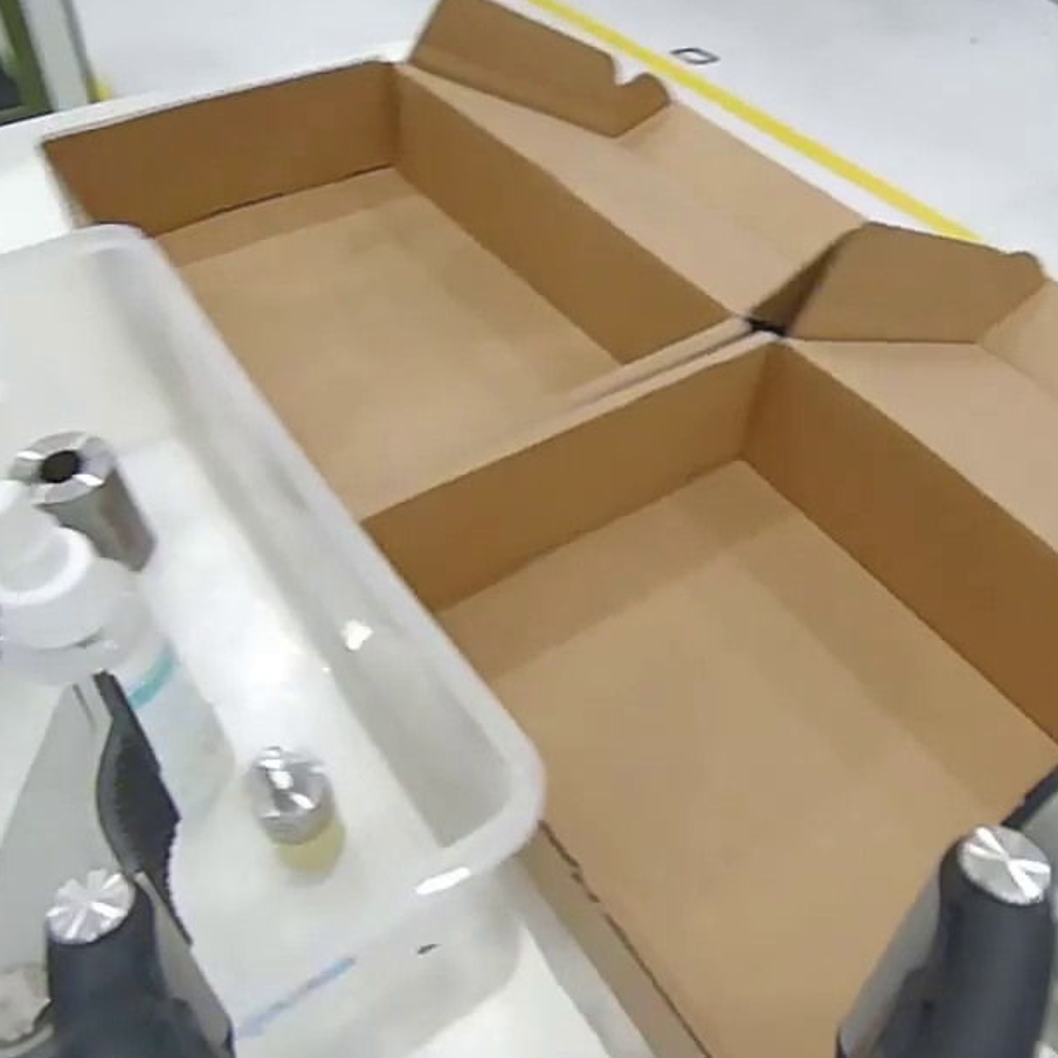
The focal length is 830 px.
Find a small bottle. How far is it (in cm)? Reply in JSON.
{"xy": [69, 618], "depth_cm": 21.0}
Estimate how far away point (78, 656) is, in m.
0.22
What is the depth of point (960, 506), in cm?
32.4
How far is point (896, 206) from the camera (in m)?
1.90
